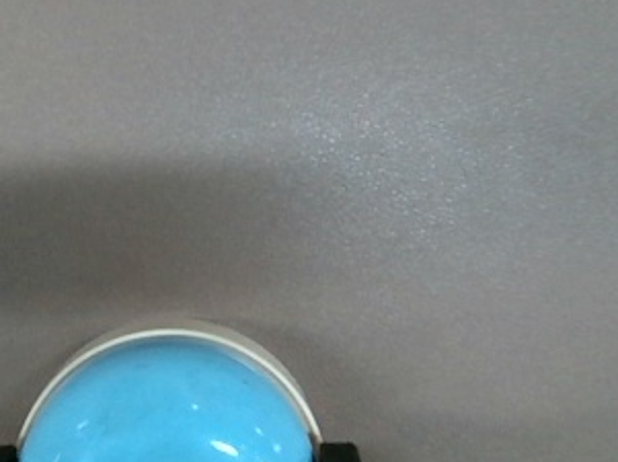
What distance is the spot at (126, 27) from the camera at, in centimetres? I'd say 16.3 centimetres.
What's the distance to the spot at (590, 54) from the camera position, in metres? 0.177 metres from the camera.
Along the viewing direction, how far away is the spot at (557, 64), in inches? I'd say 6.9 inches.
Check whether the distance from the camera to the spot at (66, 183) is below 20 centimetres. Yes
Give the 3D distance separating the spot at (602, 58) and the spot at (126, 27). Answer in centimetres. Straight line: 10.3 centimetres.
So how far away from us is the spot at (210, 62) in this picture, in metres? 0.166 metres, roughly.
